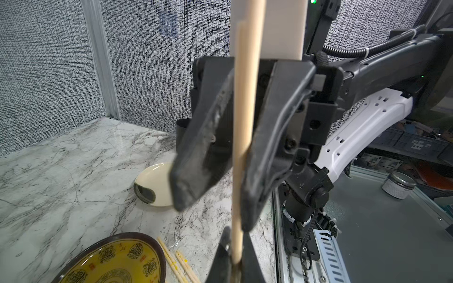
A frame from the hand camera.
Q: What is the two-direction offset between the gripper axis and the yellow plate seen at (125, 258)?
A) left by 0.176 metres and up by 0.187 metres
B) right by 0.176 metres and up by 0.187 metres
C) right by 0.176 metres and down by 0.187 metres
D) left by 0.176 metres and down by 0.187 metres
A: D
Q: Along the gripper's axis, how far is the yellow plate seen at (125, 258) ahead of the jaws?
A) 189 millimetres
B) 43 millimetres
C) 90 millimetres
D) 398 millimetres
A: C
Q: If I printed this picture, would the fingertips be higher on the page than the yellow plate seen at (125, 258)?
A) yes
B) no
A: A
